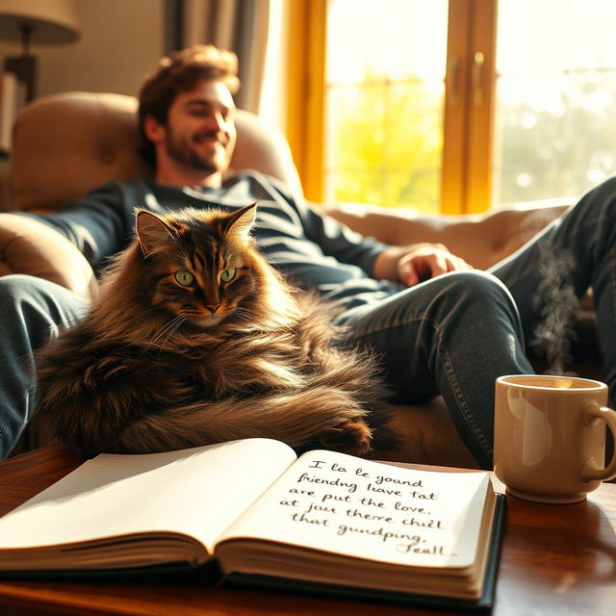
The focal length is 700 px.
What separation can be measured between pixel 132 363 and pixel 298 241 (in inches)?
43.1

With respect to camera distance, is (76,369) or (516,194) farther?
(516,194)

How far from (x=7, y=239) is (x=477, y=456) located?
3.37 ft

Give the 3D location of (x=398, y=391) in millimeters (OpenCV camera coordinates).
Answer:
(185, 169, 1432)

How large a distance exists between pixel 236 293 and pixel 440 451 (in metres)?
0.52

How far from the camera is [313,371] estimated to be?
1126 mm

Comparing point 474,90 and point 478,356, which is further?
point 474,90

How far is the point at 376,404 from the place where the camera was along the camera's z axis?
3.54 feet

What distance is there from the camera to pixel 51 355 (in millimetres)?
1060

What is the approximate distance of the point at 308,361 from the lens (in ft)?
3.74

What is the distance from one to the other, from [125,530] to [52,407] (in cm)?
44

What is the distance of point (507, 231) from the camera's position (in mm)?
2275

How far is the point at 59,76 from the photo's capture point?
3475mm

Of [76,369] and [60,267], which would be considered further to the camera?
[60,267]

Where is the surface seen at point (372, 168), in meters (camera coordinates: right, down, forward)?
(0.31, -0.66, 3.33)

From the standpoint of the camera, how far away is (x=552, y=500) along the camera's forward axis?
803mm

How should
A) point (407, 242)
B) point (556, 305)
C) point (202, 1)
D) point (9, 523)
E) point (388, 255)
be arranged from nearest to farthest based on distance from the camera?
1. point (9, 523)
2. point (556, 305)
3. point (388, 255)
4. point (407, 242)
5. point (202, 1)

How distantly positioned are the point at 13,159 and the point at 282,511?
6.25 feet

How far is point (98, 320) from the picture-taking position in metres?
1.08

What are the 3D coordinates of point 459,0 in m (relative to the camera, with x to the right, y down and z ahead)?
(0.65, -1.32, 3.01)

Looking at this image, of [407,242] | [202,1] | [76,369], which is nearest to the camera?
[76,369]

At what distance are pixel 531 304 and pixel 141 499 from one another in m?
1.11

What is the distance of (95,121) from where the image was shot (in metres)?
2.25
